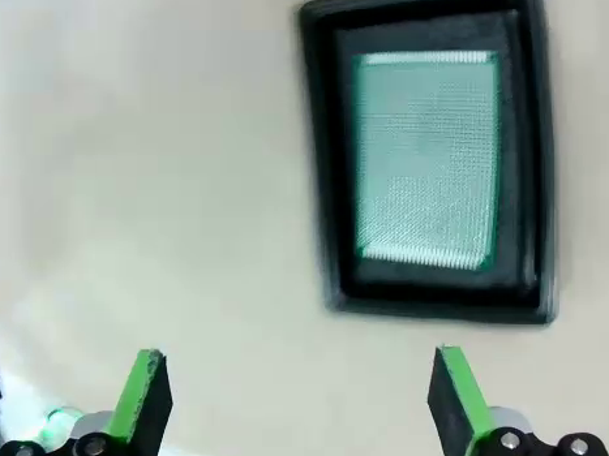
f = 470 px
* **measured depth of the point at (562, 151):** 23.4 cm
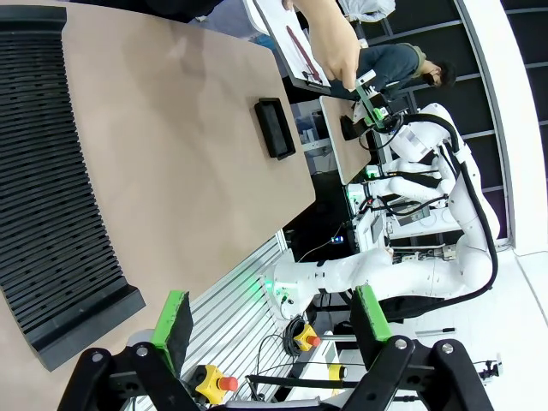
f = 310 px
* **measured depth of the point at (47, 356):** 26.3 cm
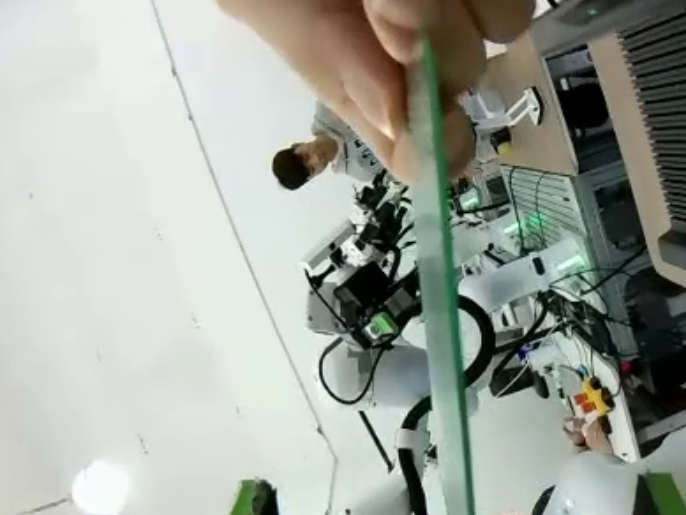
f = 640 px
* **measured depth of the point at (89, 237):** 485.4 cm
